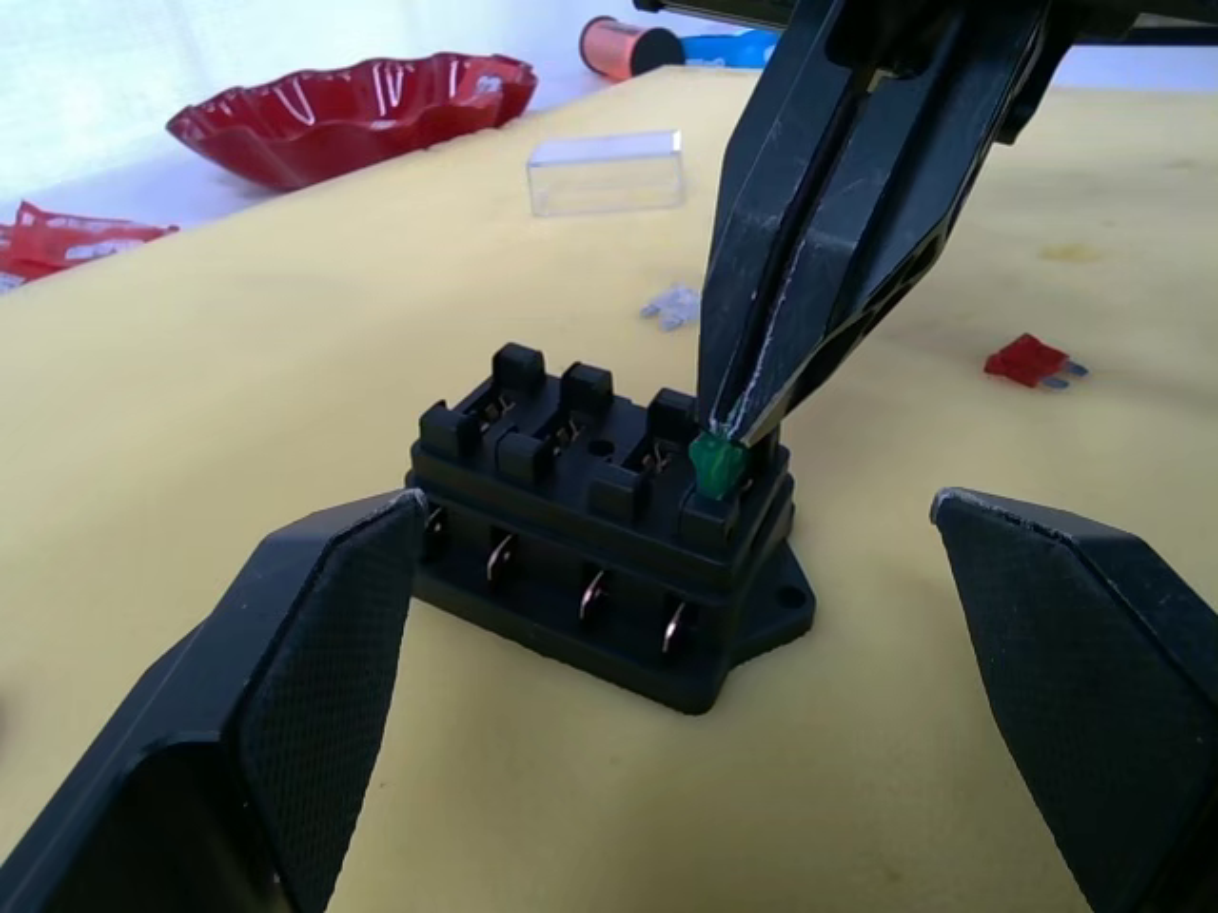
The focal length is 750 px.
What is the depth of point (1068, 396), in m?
0.183
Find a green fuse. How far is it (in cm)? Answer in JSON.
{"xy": [716, 465], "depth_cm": 11.9}
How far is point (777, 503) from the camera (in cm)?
13.7
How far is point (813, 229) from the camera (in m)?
0.103
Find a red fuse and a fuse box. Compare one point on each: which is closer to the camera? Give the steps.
Red fuse: at (1028, 360), depth ≈ 19.7 cm
Fuse box: at (604, 541), depth ≈ 12.9 cm
Comparison: 12.9 < 19.7
Answer: fuse box
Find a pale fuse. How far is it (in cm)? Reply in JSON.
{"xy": [670, 303], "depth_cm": 24.7}
